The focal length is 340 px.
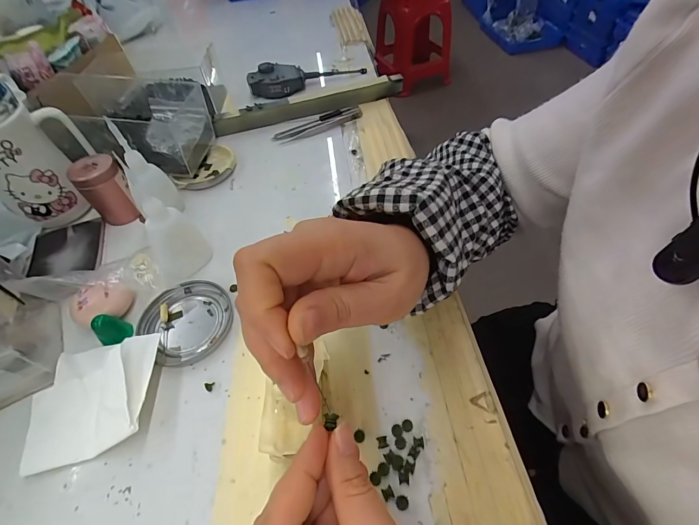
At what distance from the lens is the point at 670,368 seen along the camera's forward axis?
185 mm

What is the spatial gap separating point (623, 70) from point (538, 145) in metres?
0.078

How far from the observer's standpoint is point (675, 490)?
0.577 ft

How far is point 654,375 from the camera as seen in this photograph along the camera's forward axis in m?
0.192

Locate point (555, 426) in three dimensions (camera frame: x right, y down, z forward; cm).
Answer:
(20.6, 16.3, 34.3)

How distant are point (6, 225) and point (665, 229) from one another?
566 millimetres

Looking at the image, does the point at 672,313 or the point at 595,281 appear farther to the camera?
the point at 595,281

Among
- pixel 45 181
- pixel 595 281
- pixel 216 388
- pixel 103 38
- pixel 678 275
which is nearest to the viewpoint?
pixel 678 275

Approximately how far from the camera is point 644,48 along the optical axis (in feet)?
0.642

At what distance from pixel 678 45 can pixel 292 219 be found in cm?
31.7

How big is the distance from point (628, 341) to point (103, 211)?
481 millimetres

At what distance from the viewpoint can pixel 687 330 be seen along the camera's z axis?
0.588ft

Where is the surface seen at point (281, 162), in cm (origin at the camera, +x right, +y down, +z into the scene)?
(-8.6, -12.6, 43.6)

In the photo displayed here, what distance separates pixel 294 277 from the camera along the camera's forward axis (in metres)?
0.143

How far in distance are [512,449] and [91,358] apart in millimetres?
324

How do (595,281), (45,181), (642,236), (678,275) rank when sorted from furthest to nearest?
(45,181) > (595,281) > (642,236) > (678,275)

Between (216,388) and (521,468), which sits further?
(216,388)

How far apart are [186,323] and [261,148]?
25.5 cm

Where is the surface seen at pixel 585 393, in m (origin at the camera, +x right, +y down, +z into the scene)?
(0.164, 0.091, 0.239)

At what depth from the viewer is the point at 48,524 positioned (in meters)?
0.220

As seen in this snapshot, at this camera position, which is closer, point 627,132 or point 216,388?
point 627,132

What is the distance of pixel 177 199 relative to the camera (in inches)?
15.55

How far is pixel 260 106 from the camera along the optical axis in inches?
18.56
